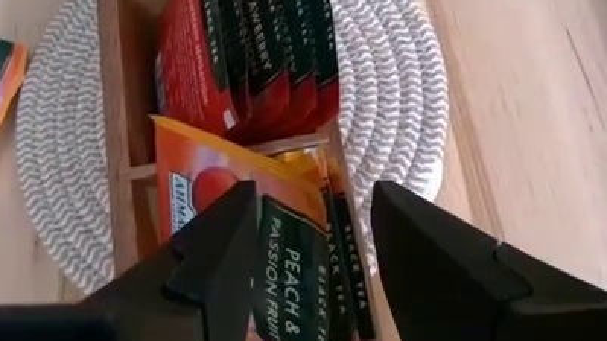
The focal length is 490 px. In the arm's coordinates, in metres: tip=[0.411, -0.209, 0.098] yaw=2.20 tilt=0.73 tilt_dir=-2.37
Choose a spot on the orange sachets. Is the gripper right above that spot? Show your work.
Orange sachets: pixel (282, 242)
Going straight down, the gripper lands at: (326, 219)
Gap right in the image ≈ -0.013 m
Gap up in the image ≈ -0.007 m
Image right, in the arm's axes = (cos(yaw), sin(yaw)) = (cos(2.20), sin(2.20)) = (-0.589, 0.808)
Image up, in the arm's axes = (-sin(yaw), cos(yaw)) = (-0.808, -0.589)
Move = gap right * image right + gap up * image up = -0.013 * (-0.589, 0.808) + (-0.007) * (-0.808, -0.589) = (0.013, -0.006) m
Goal = tip + move = (0.411, -0.209) + (0.013, -0.006) = (0.424, -0.215) m
Length of the move = sqrt(0.013^2 + (-0.006)^2) = 0.014 m
Lined up (within 0.02 m)? 0.014 < 0.02, so yes
